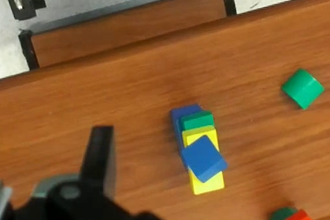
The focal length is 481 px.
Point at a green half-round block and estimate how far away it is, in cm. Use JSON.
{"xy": [303, 89], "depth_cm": 50.5}
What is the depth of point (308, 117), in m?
0.531
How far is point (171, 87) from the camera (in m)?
0.492
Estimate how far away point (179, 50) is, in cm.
48.3
